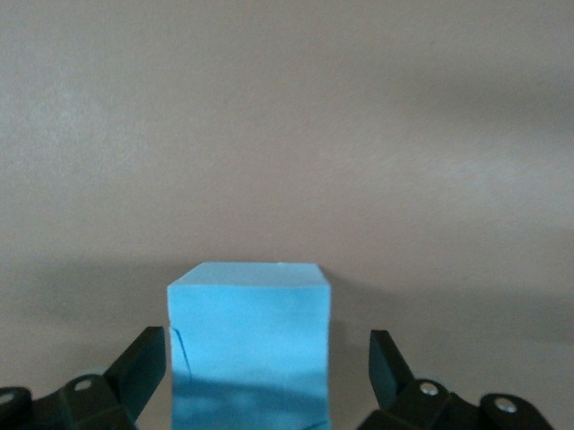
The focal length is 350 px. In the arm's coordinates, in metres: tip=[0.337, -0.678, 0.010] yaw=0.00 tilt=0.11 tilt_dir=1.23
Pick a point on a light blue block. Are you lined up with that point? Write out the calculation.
Light blue block: pixel (249, 331)
Spot straight below the gripper: (267, 350)
Error right in the image ≈ -0.005 m
Error up in the image ≈ 0.021 m
Image right, in the arm's axes = (cos(yaw), sin(yaw)) = (cos(0.00), sin(0.00)) = (1.000, 0.000)
Image up, in the arm's axes = (-sin(yaw), cos(yaw)) = (0.000, 1.000)
Move = error right × image right + error up × image up = -0.005 × (1.000, 0.000) + 0.021 × (0.000, 1.000) = (-0.005, 0.021) m
Goal = tip + move = (0.337, -0.678) + (-0.005, 0.021) = (0.332, -0.657) m
Length of the move = √((-0.005)² + 0.021²) = 0.022 m
Lined up (within 0.02 m)? 0.022 ≥ 0.02, so no
